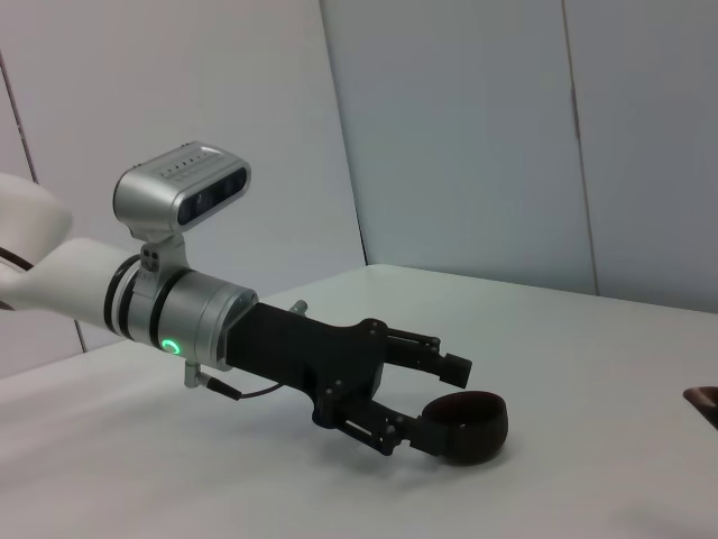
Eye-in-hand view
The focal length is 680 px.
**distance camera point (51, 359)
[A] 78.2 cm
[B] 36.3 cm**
A

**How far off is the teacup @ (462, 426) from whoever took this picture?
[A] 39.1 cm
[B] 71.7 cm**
A

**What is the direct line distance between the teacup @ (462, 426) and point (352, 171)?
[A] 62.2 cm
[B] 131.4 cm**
A

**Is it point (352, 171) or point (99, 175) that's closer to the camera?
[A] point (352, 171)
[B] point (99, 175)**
B

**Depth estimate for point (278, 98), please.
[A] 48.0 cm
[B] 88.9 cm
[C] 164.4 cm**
B

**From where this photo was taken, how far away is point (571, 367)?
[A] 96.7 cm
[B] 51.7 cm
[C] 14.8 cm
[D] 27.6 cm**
B

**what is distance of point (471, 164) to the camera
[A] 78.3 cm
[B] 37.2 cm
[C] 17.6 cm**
A

